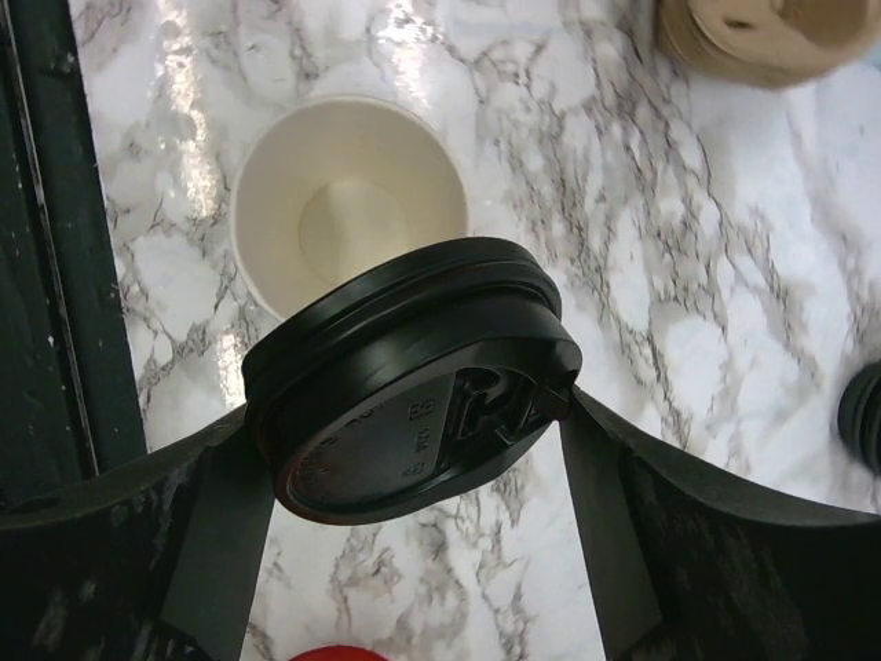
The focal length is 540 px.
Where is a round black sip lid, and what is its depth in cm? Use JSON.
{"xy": [395, 395], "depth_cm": 10.4}
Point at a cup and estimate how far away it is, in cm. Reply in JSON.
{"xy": [350, 185], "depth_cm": 29.9}
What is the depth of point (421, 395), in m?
0.116
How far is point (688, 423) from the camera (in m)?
0.351
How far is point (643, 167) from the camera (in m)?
0.323
